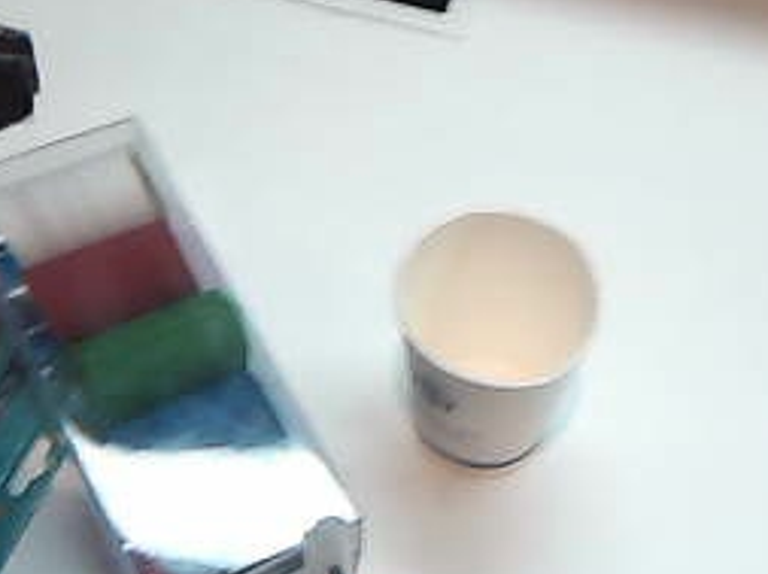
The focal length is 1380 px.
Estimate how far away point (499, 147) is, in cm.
63.1
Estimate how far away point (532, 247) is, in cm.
49.7
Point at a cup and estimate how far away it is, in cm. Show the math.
Location: (496, 287)
Edges: (496, 214), (496, 466)
Size in pixels = 466 - 214 = 252 px
True size ≈ 9.3 cm
Distance = focal length · true size / size in pixels = 1380 · 9.3 / 252 = 50.9 cm
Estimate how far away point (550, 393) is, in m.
0.474
